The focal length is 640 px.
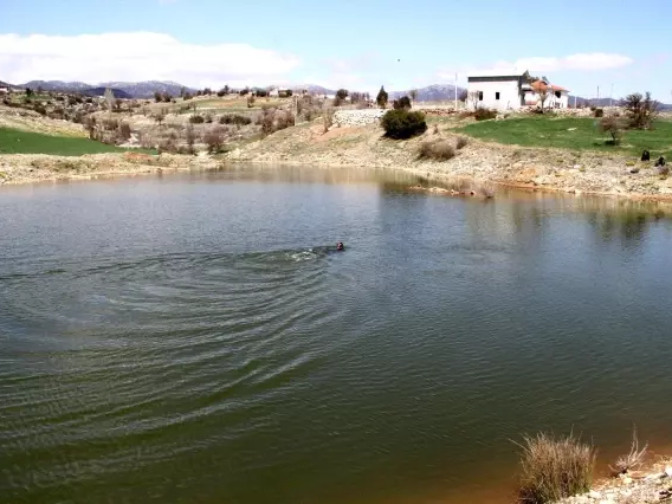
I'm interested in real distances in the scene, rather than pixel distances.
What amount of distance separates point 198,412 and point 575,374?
10101 millimetres

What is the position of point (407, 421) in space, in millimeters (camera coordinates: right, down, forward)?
(1646, 3905, 14639)

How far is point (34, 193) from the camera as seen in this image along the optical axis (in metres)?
49.3

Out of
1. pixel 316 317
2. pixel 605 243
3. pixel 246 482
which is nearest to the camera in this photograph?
pixel 246 482

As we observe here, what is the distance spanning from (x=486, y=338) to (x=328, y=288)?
7039 millimetres

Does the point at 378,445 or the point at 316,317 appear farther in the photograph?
the point at 316,317

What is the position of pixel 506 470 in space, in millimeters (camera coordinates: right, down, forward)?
(3467, 4426, 12903)

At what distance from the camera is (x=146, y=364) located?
55.3 feet

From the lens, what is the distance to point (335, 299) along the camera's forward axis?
76.0 feet

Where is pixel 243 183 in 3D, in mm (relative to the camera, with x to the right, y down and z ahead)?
(-8614, -6308, 59039)

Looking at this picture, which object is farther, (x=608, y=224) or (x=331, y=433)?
(x=608, y=224)

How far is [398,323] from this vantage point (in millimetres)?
20951

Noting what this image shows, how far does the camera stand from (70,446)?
521 inches

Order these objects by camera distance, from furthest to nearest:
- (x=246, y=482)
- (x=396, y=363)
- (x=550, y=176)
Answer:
(x=550, y=176)
(x=396, y=363)
(x=246, y=482)

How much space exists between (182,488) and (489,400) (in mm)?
7747

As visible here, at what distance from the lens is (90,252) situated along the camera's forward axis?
2839 cm

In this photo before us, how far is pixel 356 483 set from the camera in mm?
12304

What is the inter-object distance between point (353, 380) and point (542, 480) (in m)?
6.15

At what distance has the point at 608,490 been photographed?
11644 mm

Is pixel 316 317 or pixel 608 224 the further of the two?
pixel 608 224

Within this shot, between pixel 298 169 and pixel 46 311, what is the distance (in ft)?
185

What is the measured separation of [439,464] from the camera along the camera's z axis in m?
13.0

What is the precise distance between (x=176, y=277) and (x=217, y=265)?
232 centimetres
